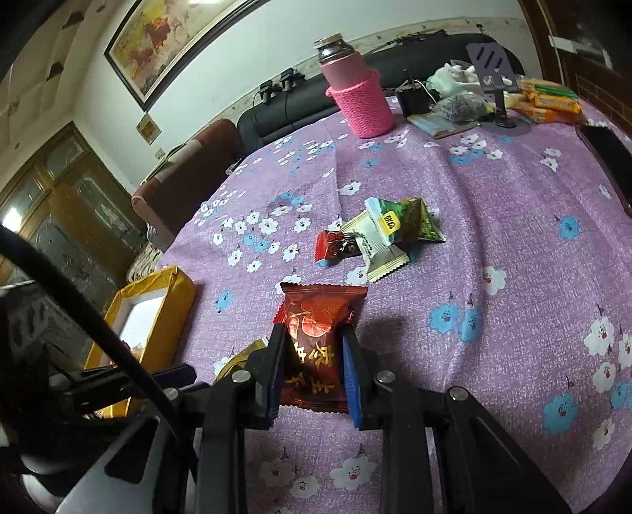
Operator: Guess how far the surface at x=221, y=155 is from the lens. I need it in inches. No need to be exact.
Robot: 59 in.
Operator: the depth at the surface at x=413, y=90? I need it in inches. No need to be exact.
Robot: 12 in.
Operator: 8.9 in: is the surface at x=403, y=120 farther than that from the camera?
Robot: Yes.
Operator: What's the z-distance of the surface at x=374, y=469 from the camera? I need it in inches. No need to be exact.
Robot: 4 in.
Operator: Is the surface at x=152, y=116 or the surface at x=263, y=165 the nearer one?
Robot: The surface at x=263, y=165.
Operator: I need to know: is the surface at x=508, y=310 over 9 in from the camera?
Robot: No.
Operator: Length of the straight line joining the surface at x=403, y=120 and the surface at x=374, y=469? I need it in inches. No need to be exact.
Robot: 18 in.
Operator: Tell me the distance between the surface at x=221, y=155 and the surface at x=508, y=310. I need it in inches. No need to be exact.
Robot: 70 in.
